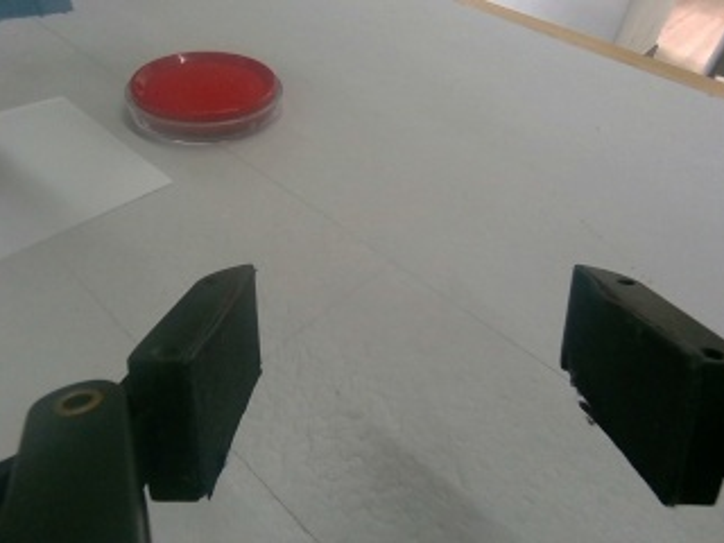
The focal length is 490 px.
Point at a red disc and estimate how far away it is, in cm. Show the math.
Position in the image: (193, 87)
Endpoints: (130, 87), (277, 87)
Size in the image = 277 − 130 = 147 px
Actual size ≈ 7.4 cm
Depth = focal length × actual size ÷ size in the image = 490 × 7.4 ÷ 147 = 24.7 cm
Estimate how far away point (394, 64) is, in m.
0.331
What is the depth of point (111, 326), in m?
0.164
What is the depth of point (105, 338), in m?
0.160
